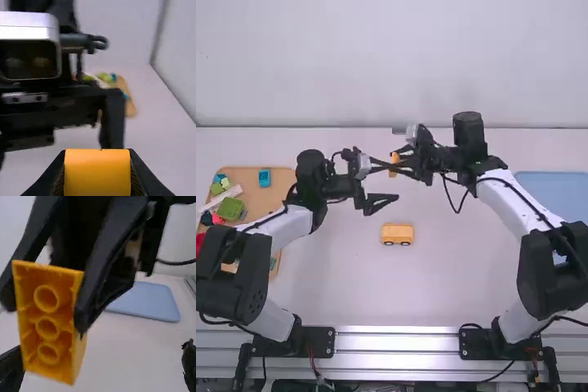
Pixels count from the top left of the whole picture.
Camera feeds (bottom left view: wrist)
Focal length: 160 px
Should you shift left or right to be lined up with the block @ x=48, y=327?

Left.

